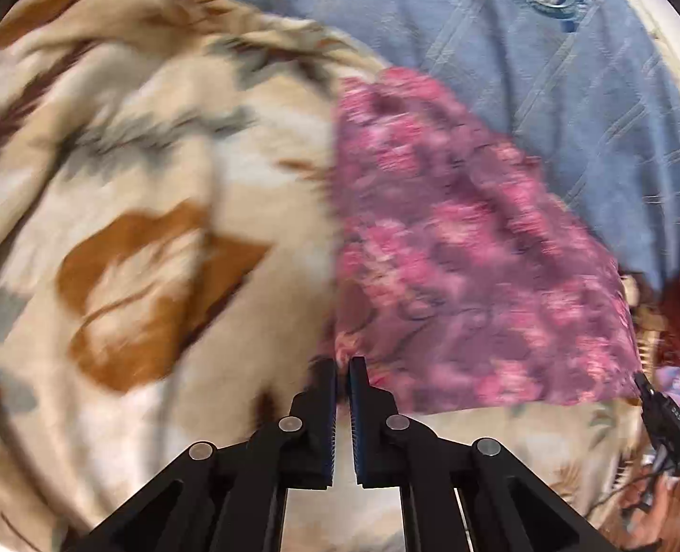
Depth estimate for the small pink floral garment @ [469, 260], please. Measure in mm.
168 mm.
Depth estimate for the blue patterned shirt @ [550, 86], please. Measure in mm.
240 mm.
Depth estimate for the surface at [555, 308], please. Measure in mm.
181 mm.
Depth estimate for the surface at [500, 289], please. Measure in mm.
171 mm.
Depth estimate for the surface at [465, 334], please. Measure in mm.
147 mm.
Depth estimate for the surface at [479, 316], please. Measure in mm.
157 mm.
